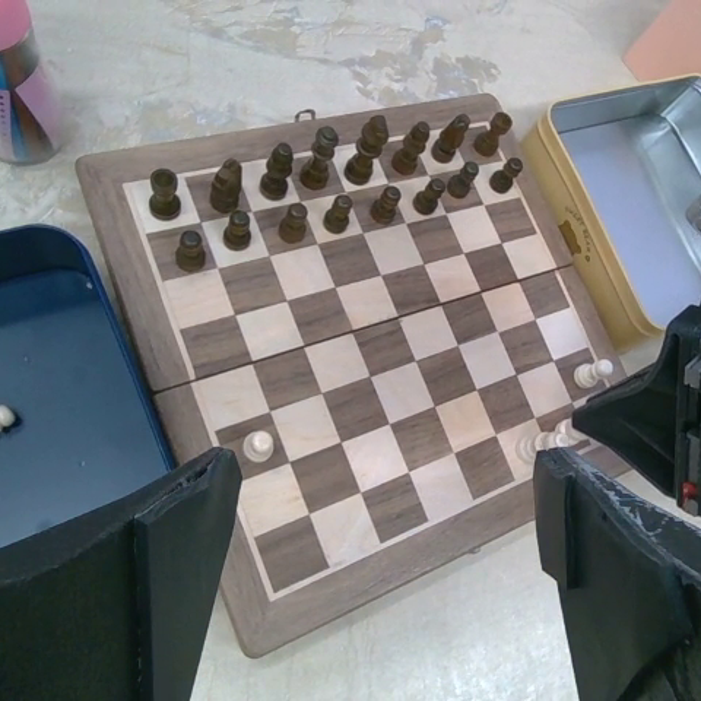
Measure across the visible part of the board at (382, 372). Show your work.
Actual span ≈ 28.4 cm
Edge pixels: (295, 123), (448, 561)
Span in pixels = √((448 - 295)² + (561 - 123)²) = 464 px
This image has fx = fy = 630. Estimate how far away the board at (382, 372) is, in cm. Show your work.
Distance = focal length × actual span / span in pixels = 630 × 28.4 / 464 = 38.6 cm
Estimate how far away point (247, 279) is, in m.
0.359
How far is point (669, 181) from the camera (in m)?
0.539
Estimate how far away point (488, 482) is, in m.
0.376
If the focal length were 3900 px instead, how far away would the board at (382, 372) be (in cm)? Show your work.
Distance = focal length × actual span / span in pixels = 3900 × 28.4 / 464 = 238.7 cm
